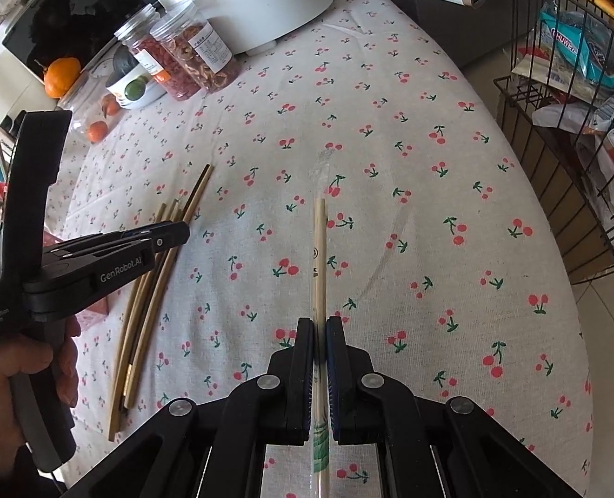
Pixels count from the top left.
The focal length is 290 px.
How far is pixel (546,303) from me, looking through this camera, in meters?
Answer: Its depth is about 0.11 m.
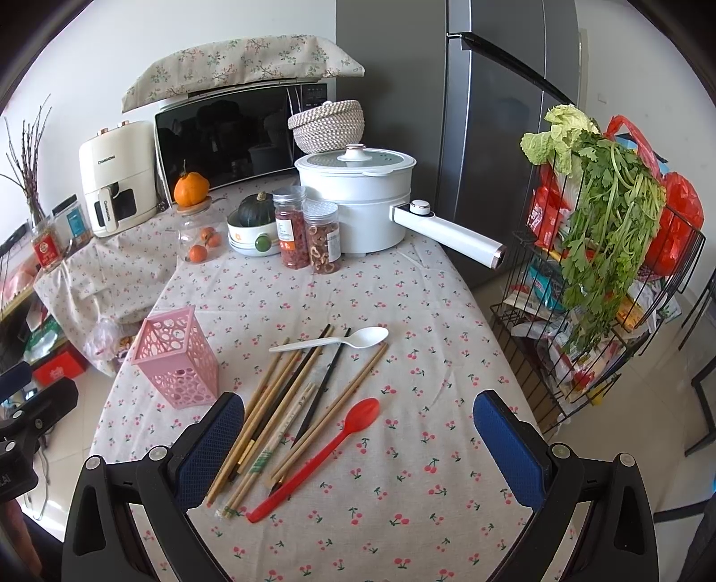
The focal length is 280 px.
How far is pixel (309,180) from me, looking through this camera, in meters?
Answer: Its depth is about 0.44 m.
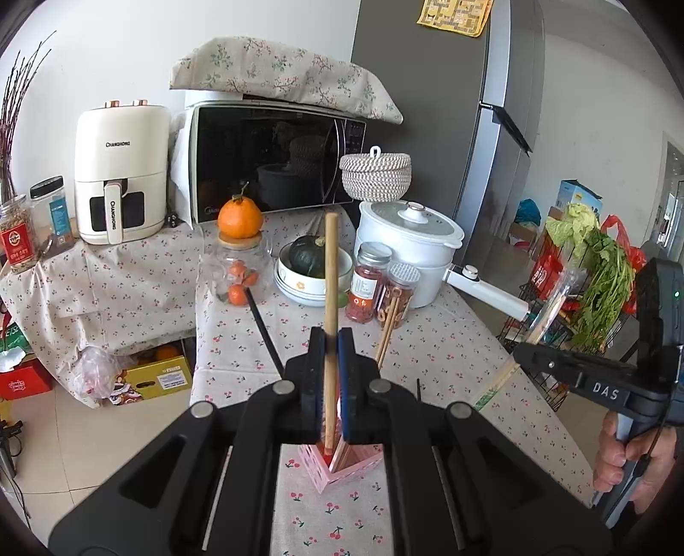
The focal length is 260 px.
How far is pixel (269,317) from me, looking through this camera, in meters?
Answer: Its depth is about 0.47 m.
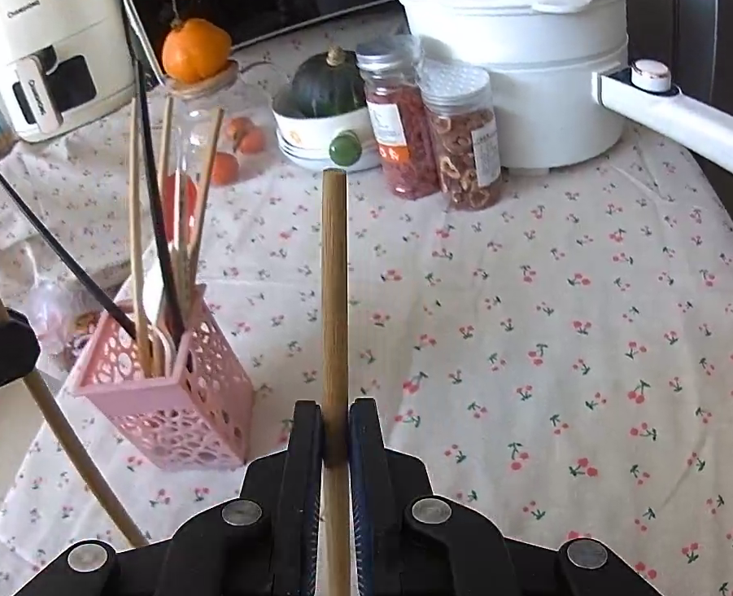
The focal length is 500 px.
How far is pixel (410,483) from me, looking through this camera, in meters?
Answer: Its depth is about 0.09 m.
